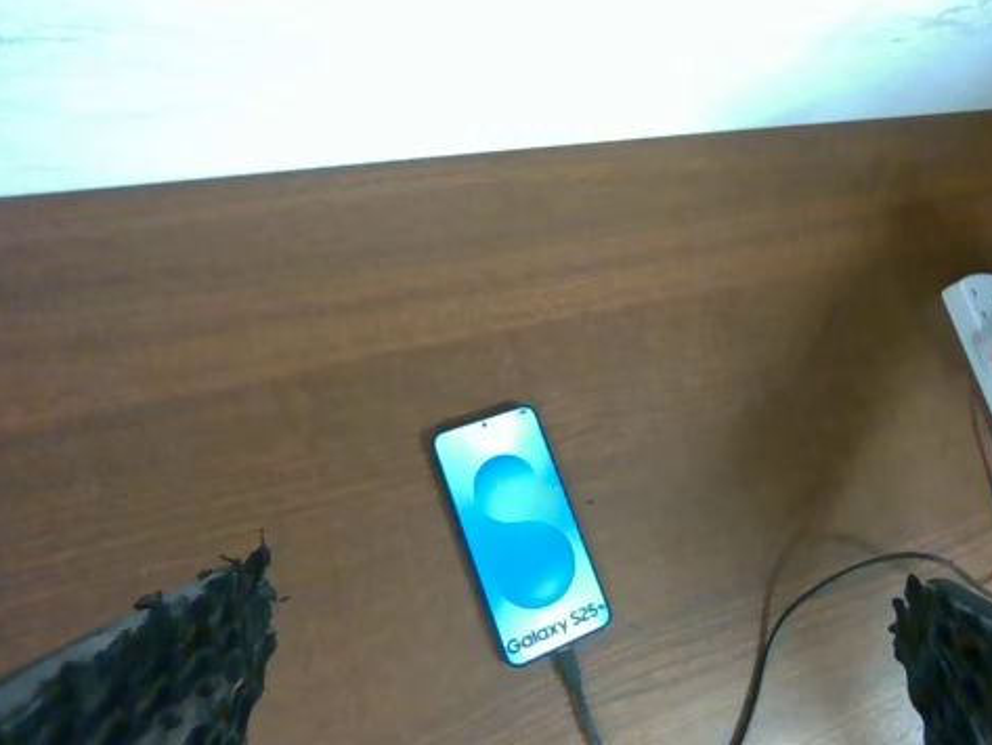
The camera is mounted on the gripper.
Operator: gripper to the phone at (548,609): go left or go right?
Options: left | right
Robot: left
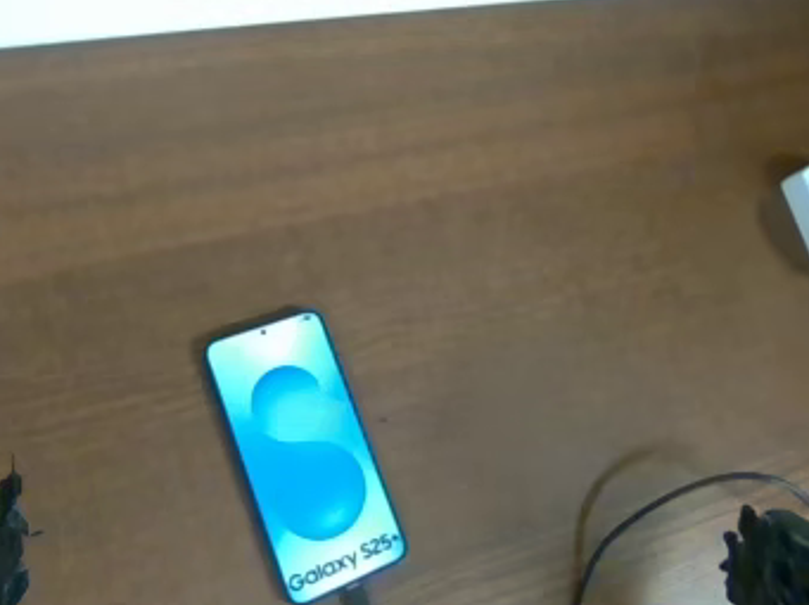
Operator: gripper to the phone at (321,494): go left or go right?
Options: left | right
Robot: left
